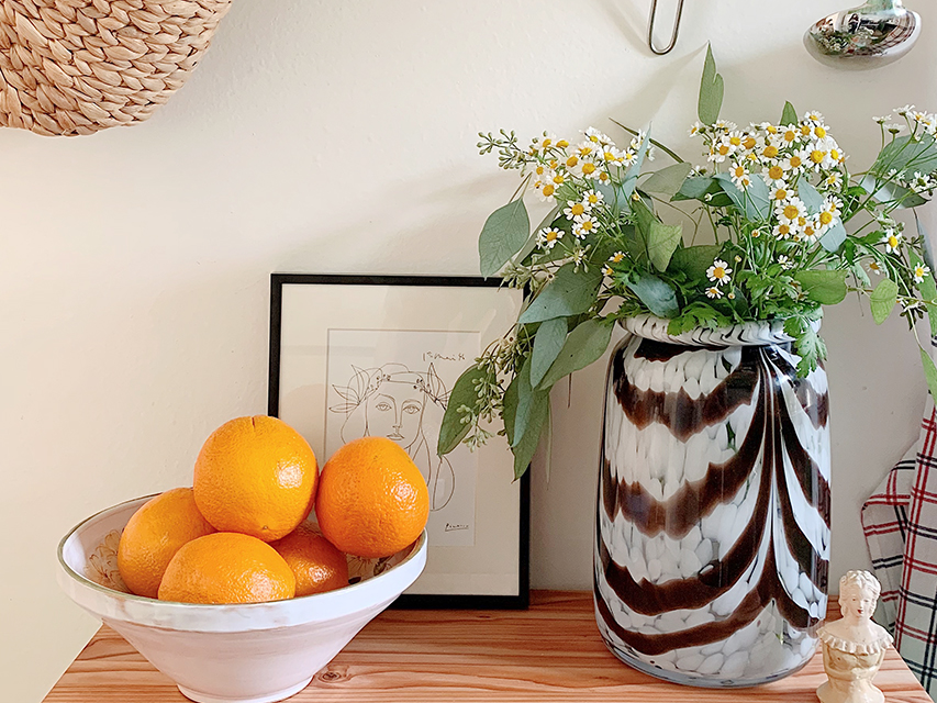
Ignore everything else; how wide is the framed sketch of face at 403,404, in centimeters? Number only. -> 18.4
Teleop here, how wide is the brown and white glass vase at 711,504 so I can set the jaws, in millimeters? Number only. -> 144
